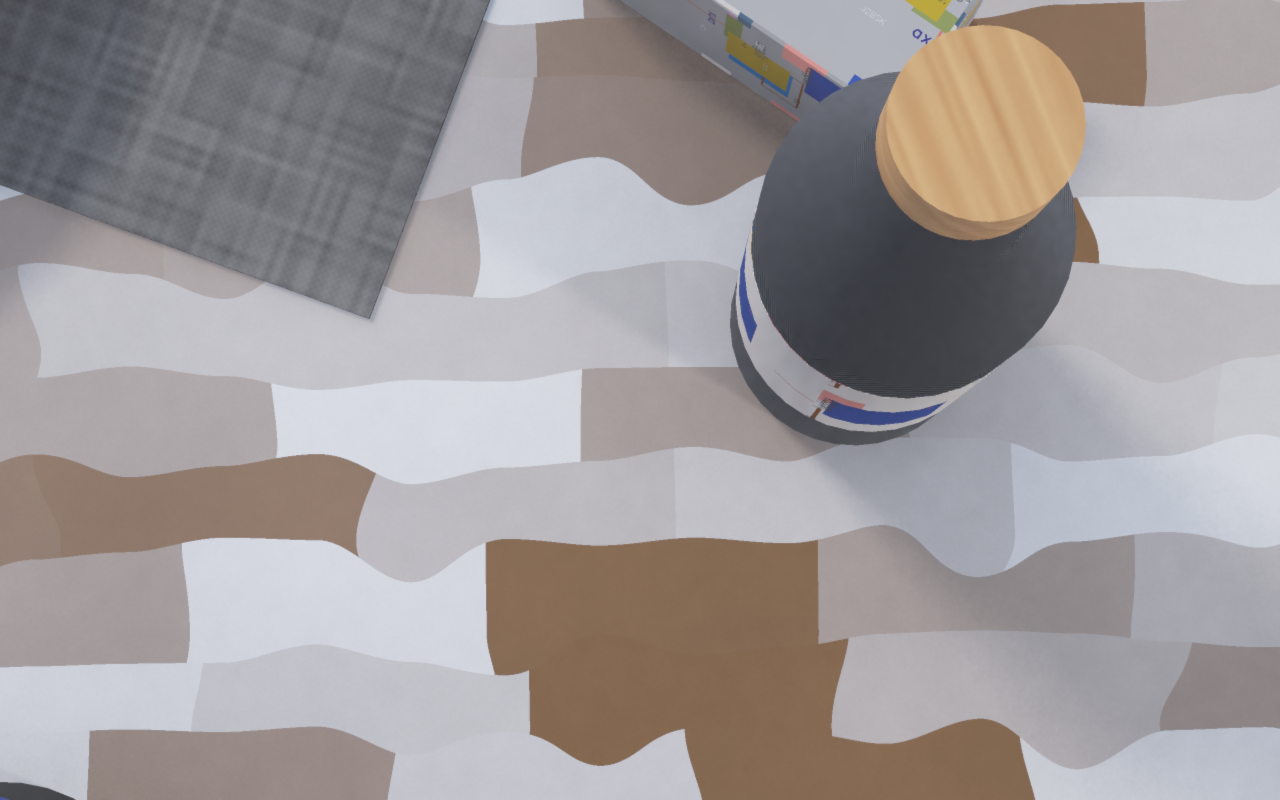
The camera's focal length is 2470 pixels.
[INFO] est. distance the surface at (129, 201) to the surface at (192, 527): 3.2 in
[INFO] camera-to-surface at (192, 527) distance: 23.4 in
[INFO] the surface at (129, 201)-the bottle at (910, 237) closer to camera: the bottle at (910, 237)
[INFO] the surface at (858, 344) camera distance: 17.7 in
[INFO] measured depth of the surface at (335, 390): 23.6 in
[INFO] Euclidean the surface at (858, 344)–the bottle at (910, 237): 2.1 in
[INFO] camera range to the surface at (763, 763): 23.2 in
